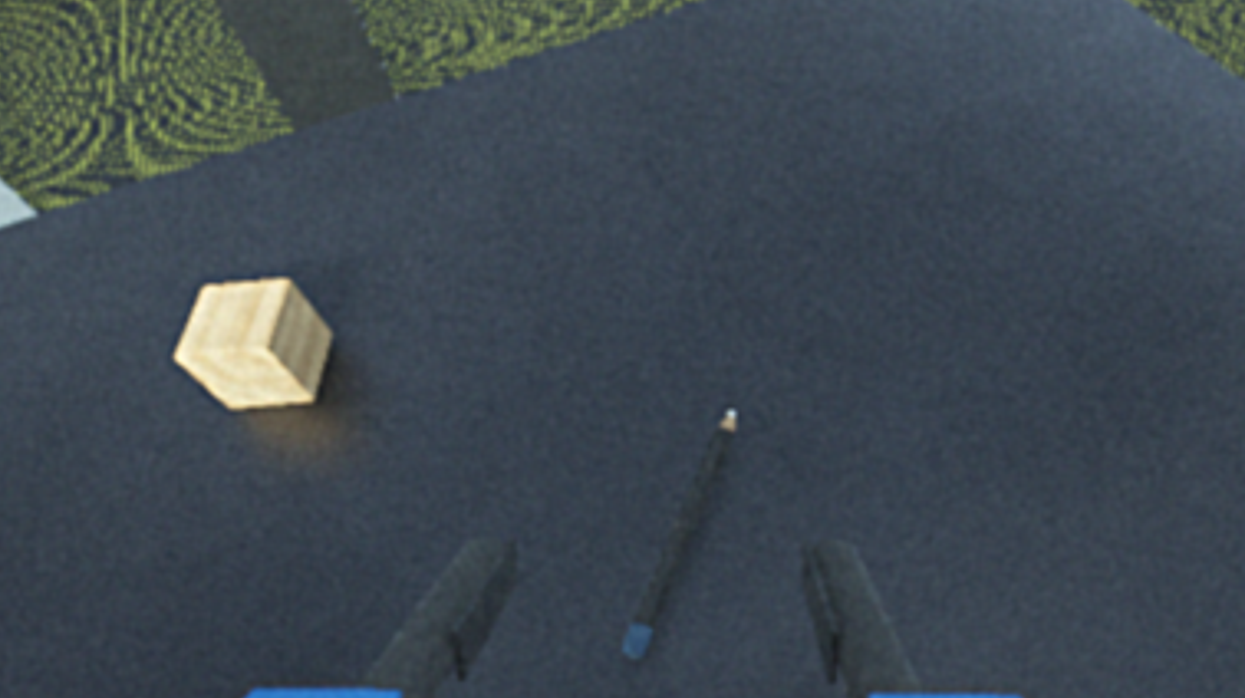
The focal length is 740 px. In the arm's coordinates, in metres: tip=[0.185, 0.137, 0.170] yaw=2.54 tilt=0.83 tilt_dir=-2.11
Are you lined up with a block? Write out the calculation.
Block: pixel (255, 344)
Spot straight below the gripper: (690, 653)
Gap right in the image ≈ -0.153 m
Gap up in the image ≈ 0.104 m
Image right, in the arm's axes = (cos(yaw), sin(yaw)) = (cos(2.54), sin(2.54)) = (-0.824, 0.566)
Image up, in the arm's axes = (-sin(yaw), cos(yaw)) = (-0.566, -0.824)
Move = gap right × image right + gap up × image up = -0.153 × (-0.824, 0.566) + 0.104 × (-0.566, -0.824) = (0.067, -0.172) m
New position = tip + move = (0.185, 0.137) + (0.067, -0.172) = (0.252, -0.035) m
Distance to move = √(0.067² + (-0.172)²) = 0.185 m
Lined up (within 0.02 m)? 0.185 ≥ 0.02, so no
